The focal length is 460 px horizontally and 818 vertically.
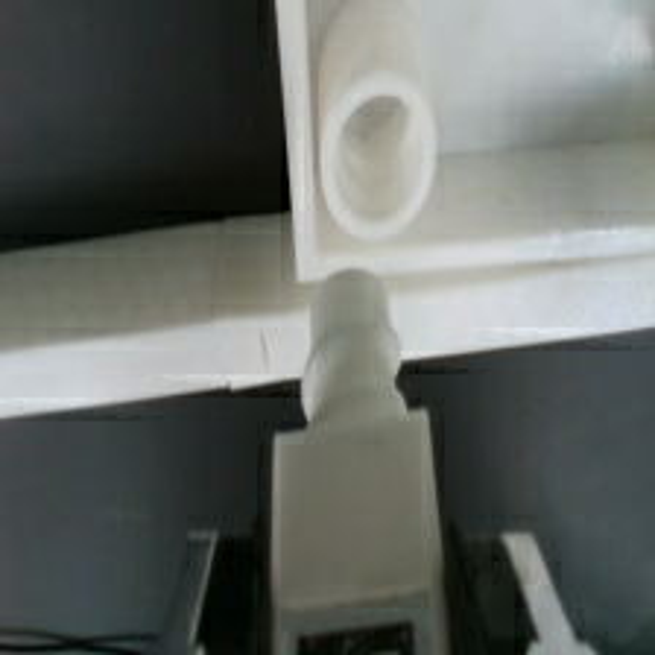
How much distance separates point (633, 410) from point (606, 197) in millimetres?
118

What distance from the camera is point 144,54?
15.1 cm

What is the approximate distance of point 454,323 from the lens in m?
0.167

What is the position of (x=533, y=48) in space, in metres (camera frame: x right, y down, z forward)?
(0.067, -0.051, 0.154)

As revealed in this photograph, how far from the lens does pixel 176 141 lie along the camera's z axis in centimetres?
16.5

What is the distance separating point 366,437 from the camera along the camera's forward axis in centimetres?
7.8

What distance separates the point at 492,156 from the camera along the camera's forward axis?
17.1 centimetres

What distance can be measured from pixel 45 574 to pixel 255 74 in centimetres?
25.5

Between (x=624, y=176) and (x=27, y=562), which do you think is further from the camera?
(x=27, y=562)

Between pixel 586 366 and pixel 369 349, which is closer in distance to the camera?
pixel 369 349

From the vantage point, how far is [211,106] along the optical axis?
0.160m

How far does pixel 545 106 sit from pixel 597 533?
204 mm

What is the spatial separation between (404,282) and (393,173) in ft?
0.074

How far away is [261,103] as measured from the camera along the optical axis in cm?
16.0

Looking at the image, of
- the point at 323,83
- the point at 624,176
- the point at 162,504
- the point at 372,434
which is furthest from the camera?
the point at 162,504

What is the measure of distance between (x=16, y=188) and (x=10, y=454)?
0.362 feet

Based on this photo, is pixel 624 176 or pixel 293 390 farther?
pixel 293 390

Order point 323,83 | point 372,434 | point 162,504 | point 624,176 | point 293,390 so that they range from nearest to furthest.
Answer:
point 372,434 < point 323,83 < point 624,176 < point 293,390 < point 162,504

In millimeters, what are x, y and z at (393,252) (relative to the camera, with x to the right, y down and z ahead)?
(20, -13, 154)

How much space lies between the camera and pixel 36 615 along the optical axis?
0.322 m

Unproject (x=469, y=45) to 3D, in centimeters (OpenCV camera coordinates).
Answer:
(4.5, -5.2, 15.4)

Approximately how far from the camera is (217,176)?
0.564 feet

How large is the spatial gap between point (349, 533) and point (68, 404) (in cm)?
13.9
